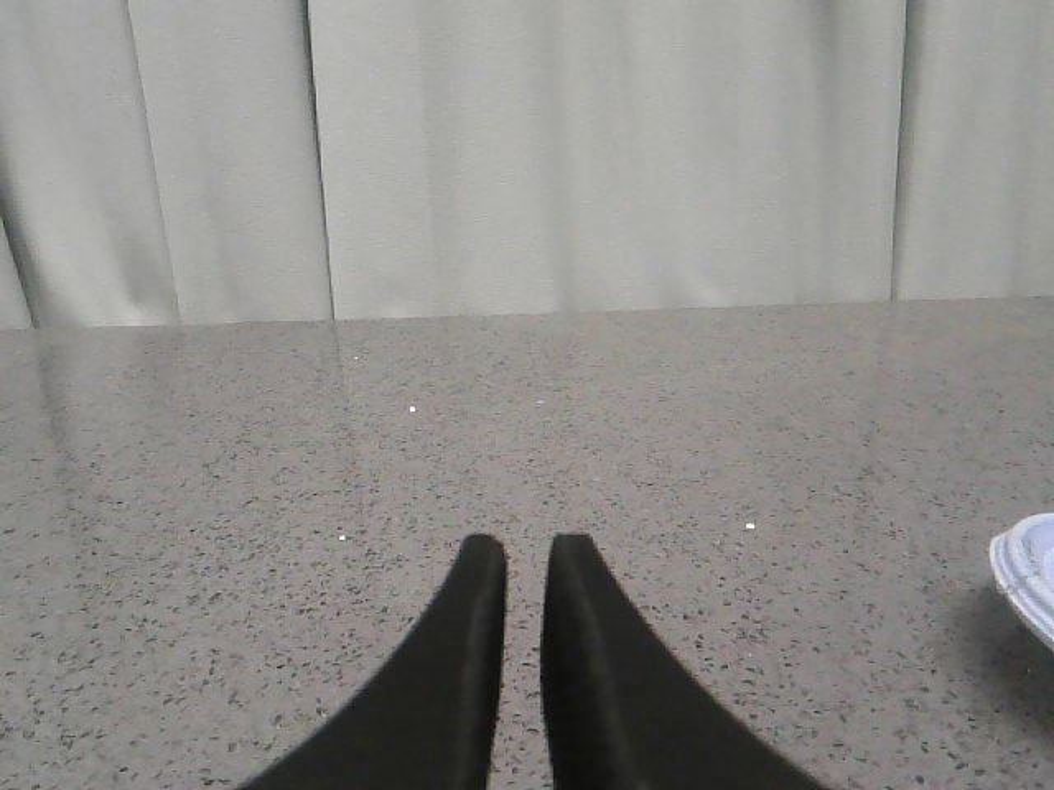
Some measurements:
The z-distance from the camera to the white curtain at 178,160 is 60 cm.
